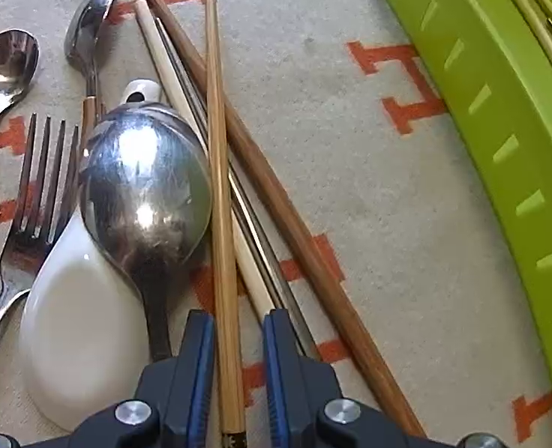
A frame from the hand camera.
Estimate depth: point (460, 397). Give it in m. Somewhere near 0.137 meters.
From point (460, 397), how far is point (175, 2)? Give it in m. Somewhere around 0.184 meters.
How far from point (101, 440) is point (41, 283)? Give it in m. Around 0.061 meters, point to point.
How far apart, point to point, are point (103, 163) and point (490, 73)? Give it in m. Roughly 0.127 meters.
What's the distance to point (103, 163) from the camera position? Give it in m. Point (103, 163) sits about 0.128 meters away.
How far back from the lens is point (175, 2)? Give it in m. I'd estimate 0.171 meters.
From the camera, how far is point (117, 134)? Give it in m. Its depth is about 0.134 meters.
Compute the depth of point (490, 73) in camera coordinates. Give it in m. About 0.136 meters from the camera.
